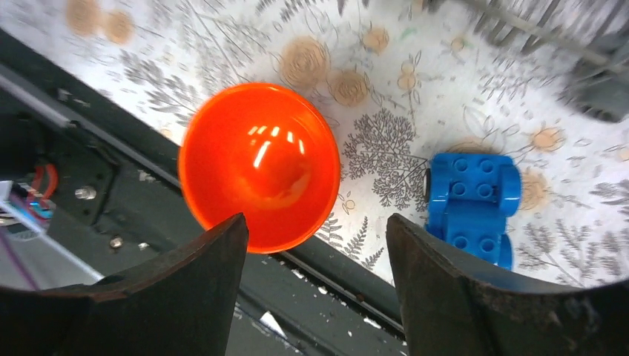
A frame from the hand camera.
(1) In this picture, the orange bowl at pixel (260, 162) is left of the gripper or right?
Solution: left
(2) What distance is the orange bowl from the camera at (mm)?
Solution: around 241 mm
